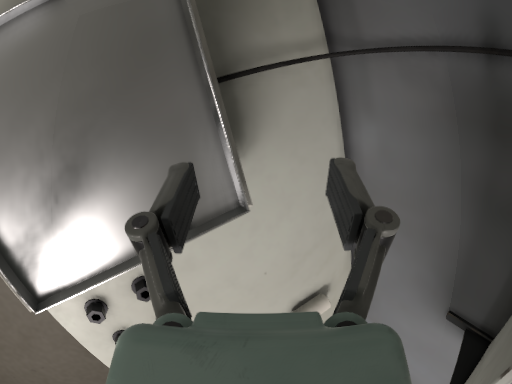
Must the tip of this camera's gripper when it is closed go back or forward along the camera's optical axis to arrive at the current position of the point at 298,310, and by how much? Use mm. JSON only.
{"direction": "forward", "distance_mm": 453}

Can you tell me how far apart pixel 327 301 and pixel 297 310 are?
79 mm

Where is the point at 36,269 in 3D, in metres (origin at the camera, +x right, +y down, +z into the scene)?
(-0.217, 0.077, 0.187)

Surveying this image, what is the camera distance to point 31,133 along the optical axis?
158mm

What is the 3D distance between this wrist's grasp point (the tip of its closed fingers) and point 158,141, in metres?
0.13

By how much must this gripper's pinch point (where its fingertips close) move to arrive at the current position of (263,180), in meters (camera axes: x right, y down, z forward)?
(0.010, -0.017, 0.307)

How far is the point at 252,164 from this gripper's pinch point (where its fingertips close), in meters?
0.29

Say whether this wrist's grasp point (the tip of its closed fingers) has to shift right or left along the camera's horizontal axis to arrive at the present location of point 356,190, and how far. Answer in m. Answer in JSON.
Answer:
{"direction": "right", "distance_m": 0.041}

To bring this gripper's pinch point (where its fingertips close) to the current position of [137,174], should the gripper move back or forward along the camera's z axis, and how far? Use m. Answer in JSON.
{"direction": "forward", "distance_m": 0.080}

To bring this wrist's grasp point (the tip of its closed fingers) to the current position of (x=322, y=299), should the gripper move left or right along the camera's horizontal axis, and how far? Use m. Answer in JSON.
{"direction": "right", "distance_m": 0.163}

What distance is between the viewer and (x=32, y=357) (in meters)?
1.05

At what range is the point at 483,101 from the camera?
0.767ft

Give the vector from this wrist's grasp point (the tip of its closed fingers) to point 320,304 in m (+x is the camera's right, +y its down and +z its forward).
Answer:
(0.156, 0.280, 0.456)

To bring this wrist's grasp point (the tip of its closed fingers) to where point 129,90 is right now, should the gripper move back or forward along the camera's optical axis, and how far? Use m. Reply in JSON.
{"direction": "forward", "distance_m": 0.054}

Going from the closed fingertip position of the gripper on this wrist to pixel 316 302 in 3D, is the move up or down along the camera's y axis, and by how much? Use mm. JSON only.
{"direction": "down", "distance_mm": 276}

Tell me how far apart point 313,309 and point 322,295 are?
46mm

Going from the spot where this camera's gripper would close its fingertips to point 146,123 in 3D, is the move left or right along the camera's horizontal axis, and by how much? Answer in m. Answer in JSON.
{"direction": "left", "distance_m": 0.097}

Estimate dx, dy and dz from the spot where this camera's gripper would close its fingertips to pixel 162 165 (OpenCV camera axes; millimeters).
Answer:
(-88, -21, 89)

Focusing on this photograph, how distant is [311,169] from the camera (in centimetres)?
48.8

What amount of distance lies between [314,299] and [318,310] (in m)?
0.03
